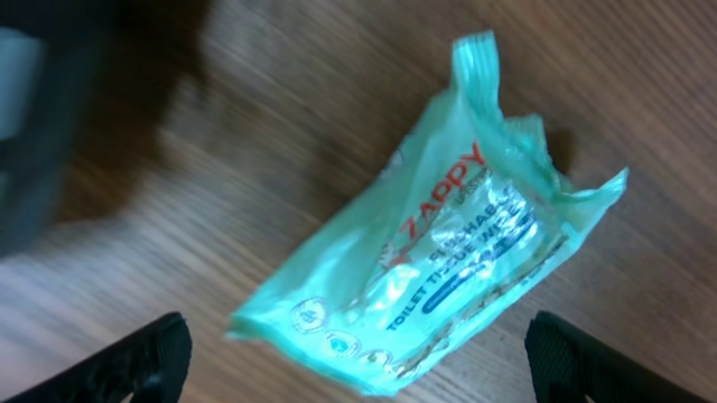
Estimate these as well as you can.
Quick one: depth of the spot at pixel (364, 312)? 120 millimeters
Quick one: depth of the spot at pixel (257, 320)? 125 millimeters
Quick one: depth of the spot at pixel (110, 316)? 163 millimeters
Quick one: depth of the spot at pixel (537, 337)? 89 millimeters
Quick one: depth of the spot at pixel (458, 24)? 118 millimeters
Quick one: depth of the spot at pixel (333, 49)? 121 millimeters
